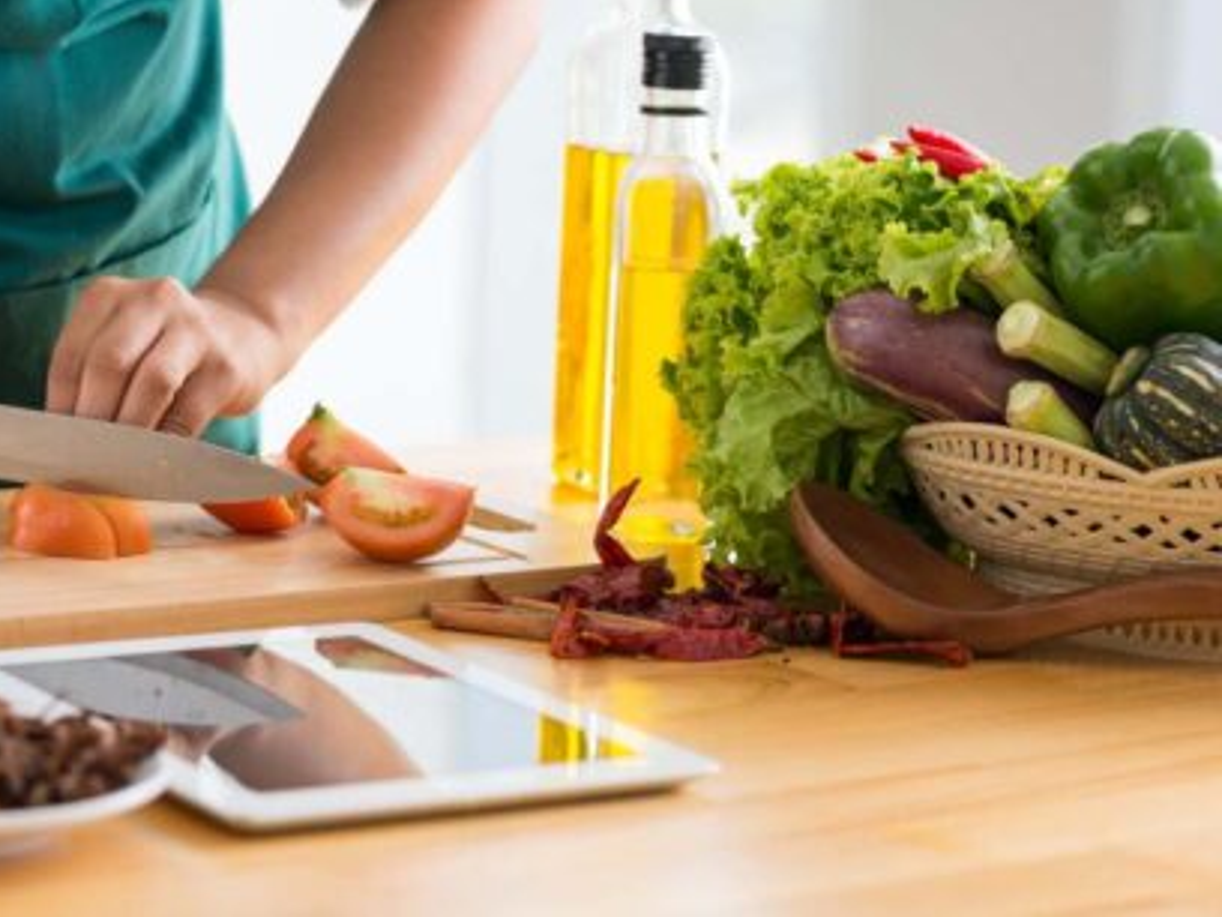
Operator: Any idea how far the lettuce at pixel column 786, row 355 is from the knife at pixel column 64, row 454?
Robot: approx. 0.31 meters
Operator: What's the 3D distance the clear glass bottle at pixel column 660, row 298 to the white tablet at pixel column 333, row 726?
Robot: approx. 0.45 meters
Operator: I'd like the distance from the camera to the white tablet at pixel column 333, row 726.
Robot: approx. 1.69 meters
